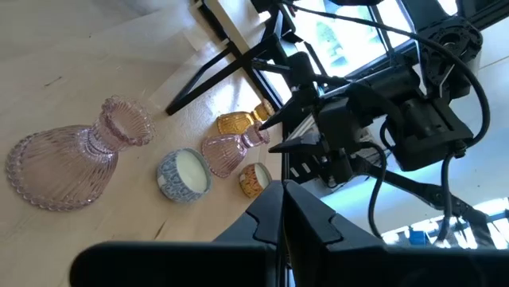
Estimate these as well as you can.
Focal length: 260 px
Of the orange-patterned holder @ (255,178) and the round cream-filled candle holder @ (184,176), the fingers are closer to the round cream-filled candle holder.
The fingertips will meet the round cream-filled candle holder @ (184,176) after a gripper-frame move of 8.9 cm left, 7.2 cm down and 15.6 cm forward.
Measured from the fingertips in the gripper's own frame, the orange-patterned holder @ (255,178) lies 1.3 cm left, 13.8 cm down and 28.0 cm forward.
